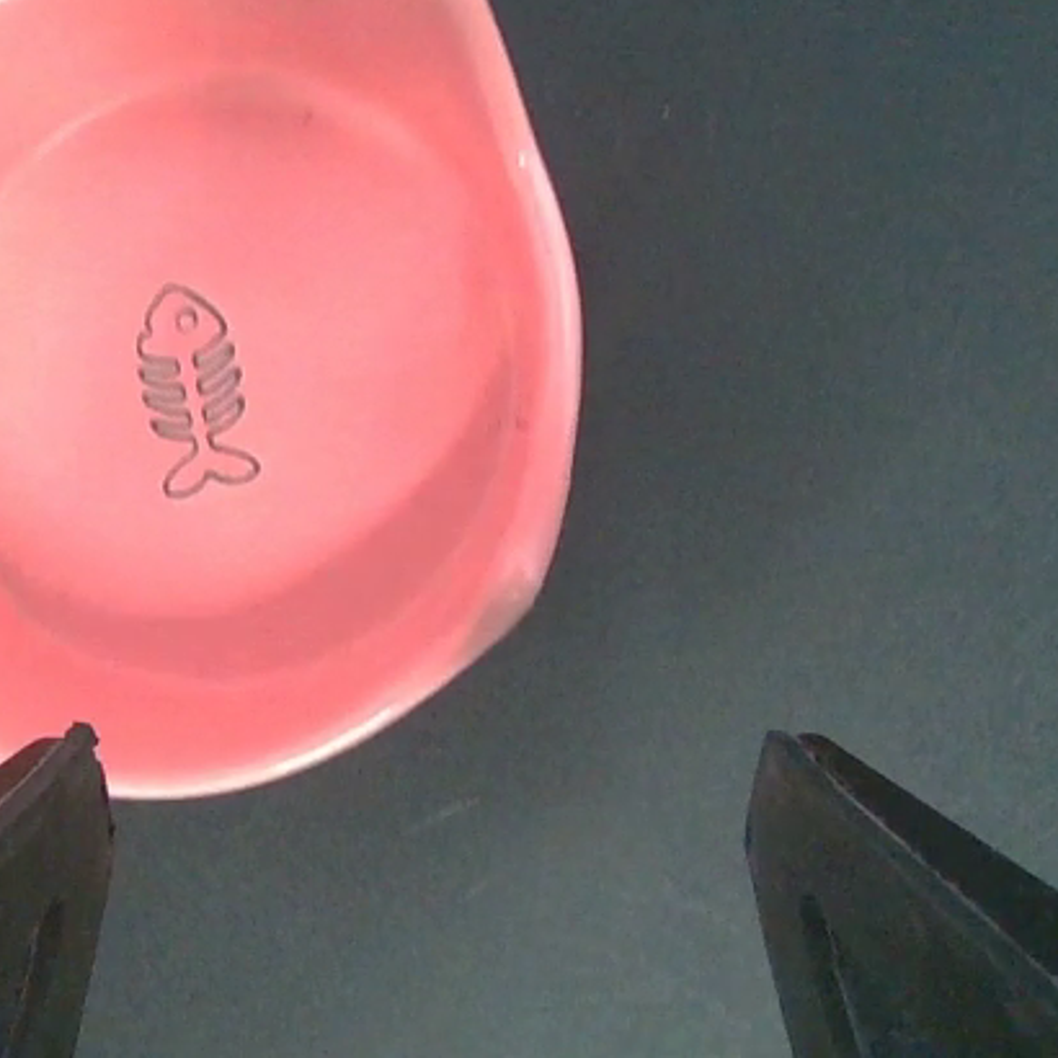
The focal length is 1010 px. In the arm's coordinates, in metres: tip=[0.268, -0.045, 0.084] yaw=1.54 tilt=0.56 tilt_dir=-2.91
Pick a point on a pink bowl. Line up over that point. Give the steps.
Pink bowl: pixel (171, 329)
Spot straight below the gripper: (501, 675)
Gap right in the image ≈ -0.056 m
Gap up in the image ≈ 0.060 m
Image right, in the arm's axes = (cos(yaw), sin(yaw)) = (cos(1.54), sin(1.54)) = (0.031, 1.000)
Image up, in the arm's axes = (-sin(yaw), cos(yaw)) = (-1.000, 0.031)
Move = gap right × image right + gap up × image up = -0.056 × (0.031, 1.000) + 0.060 × (-1.000, 0.031) = (-0.062, -0.054) m
New position = tip + move = (0.268, -0.045) + (-0.062, -0.054) = (0.206, -0.099) m
Distance to move = √((-0.062)² + (-0.054)²) = 0.082 m
Lined up before moving (within 0.02 m)? 0.082 ≥ 0.02, so no
